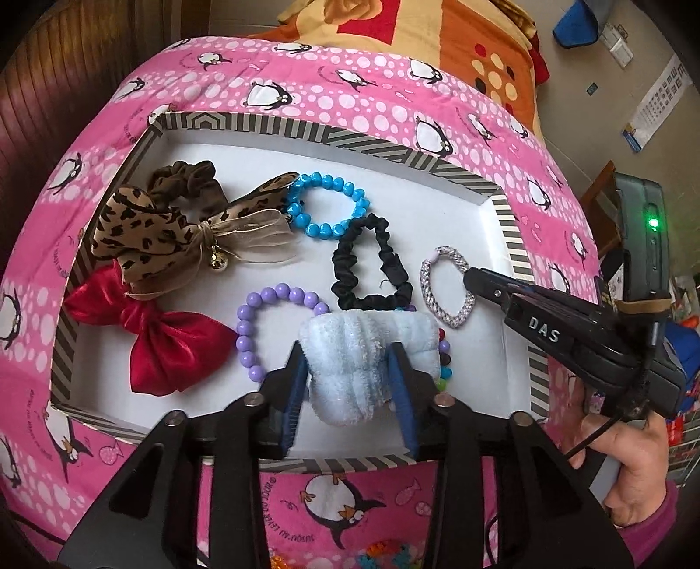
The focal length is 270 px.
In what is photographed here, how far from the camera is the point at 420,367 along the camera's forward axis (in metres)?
0.131

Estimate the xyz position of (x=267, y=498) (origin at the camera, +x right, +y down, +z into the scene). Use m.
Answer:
(-0.046, 0.122, 0.116)

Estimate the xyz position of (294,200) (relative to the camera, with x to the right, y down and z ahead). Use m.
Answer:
(-0.035, -0.059, 0.175)

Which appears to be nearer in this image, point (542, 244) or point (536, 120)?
point (542, 244)

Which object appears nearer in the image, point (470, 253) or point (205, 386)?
point (205, 386)

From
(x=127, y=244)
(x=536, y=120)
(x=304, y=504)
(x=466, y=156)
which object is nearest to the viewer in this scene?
(x=127, y=244)

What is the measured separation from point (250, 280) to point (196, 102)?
0.216 metres

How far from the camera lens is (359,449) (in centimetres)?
14.0

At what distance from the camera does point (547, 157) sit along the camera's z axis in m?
0.364

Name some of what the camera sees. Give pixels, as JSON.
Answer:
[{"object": "purple bead bracelet", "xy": [245, 333]}, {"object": "multicoloured bead bracelet", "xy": [444, 359]}]

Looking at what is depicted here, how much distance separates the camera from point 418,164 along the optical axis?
0.714 feet

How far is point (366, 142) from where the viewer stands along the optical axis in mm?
198

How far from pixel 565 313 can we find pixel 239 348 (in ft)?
0.583

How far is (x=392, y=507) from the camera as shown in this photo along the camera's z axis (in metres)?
0.131

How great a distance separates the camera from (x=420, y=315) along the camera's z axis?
0.461 ft

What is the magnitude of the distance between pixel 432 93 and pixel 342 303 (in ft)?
1.069

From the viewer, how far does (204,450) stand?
6.5 cm

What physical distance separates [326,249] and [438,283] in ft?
0.298
